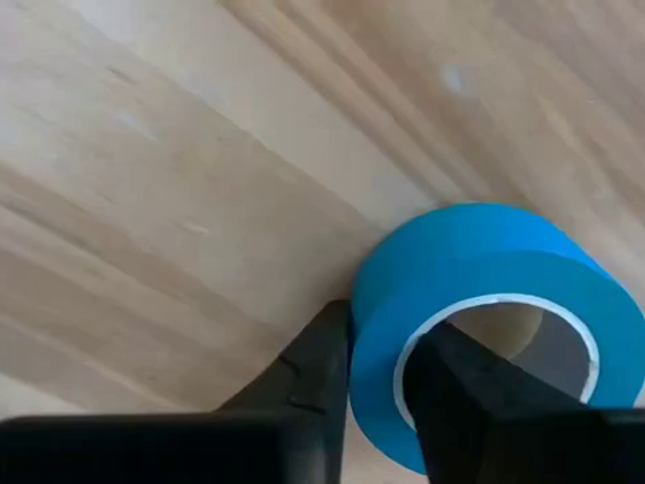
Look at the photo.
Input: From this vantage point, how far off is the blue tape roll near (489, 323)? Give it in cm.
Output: 11.6
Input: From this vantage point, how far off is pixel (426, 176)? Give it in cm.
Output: 10.0
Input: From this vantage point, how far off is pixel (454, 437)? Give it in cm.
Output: 6.8
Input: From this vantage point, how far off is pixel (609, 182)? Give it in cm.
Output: 10.2
